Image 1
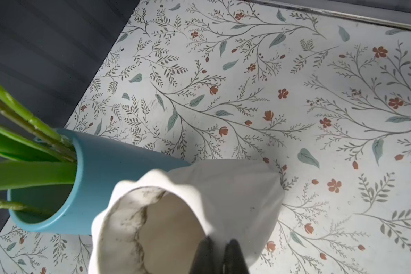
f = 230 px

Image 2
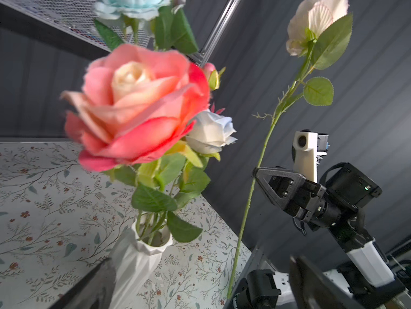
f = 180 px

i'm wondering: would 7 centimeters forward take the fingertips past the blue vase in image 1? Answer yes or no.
No.
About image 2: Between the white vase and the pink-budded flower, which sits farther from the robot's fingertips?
The white vase.
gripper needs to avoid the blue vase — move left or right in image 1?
Right.
